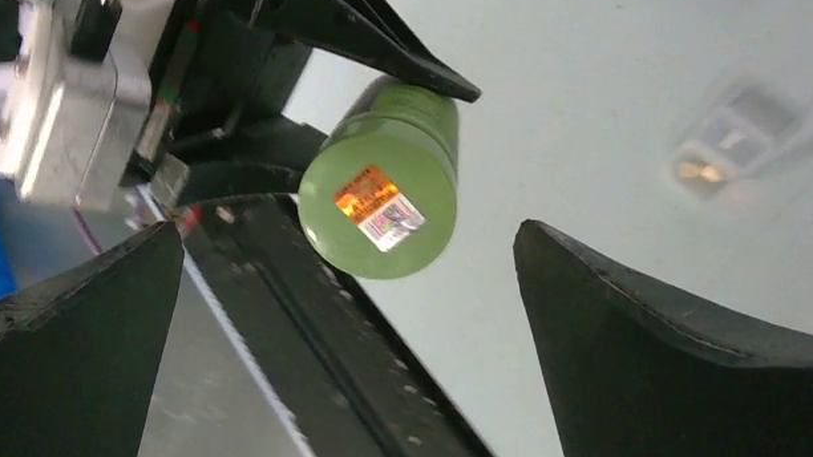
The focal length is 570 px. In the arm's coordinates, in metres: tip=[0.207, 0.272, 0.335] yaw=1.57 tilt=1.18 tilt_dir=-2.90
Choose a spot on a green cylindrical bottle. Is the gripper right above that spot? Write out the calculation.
Green cylindrical bottle: at (379, 203)
Spot straight below the gripper: (399, 238)
Offset right in the picture ~ -0.003 m
Offset up in the picture ~ 0.011 m
Picture right, in the arm's axes = (cos(yaw), sin(yaw)) = (cos(1.57), sin(1.57)) = (0.001, 1.000)
Picture up, in the arm's axes = (-sin(yaw), cos(yaw)) = (-1.000, 0.001)
Move = offset right * picture right + offset up * picture up = -0.003 * (0.001, 1.000) + 0.011 * (-1.000, 0.001) = (-0.011, -0.003) m
Goal = tip + move = (0.207, 0.272) + (-0.011, -0.003) = (0.196, 0.269) m
Distance to move = sqrt((-0.011)**2 + (-0.003)**2) = 0.011 m
Lined up (within 0.02 m)? 0.011 < 0.02, so yes
